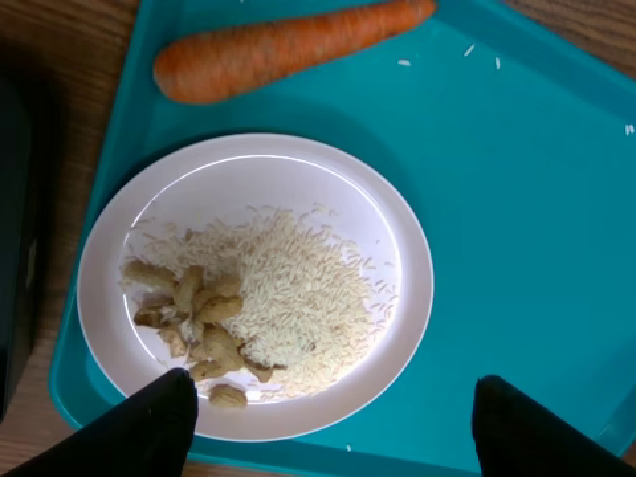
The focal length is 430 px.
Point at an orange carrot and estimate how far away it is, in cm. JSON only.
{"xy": [219, 64], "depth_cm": 17.1}
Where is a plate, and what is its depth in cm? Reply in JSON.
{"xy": [236, 178], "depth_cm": 21.2}
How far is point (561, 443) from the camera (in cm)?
6.4
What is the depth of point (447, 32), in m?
0.211
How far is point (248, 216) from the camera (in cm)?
22.2
